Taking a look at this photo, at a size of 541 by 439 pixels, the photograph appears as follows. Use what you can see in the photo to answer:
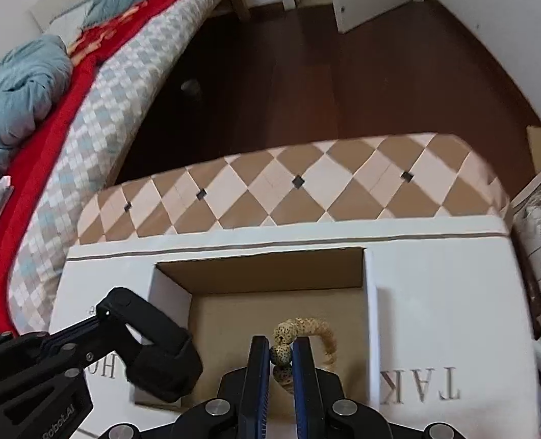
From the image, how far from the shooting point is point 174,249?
0.352m

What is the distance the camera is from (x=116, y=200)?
43.4 centimetres

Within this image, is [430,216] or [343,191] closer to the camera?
[430,216]

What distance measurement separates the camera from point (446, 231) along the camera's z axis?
276 millimetres

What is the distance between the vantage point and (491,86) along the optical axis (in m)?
1.000

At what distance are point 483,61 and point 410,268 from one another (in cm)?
143.5

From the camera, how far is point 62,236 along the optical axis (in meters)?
0.459

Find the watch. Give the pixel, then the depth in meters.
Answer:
(160,352), 0.153 meters

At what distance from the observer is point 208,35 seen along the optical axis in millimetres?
1841

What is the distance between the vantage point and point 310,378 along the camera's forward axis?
84mm

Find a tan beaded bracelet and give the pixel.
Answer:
[308, 329]

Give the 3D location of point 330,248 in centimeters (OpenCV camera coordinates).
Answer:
(4.3, 2.0, 22.1)

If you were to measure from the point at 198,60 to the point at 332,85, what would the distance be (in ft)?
2.890

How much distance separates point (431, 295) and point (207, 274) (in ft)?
0.659

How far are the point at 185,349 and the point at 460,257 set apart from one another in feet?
0.828

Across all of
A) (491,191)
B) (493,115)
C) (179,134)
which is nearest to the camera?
(491,191)

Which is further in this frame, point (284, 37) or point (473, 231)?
point (284, 37)

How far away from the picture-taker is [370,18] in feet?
4.803

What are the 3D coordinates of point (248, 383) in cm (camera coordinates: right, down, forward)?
(-0.7, 4.7, 8.2)
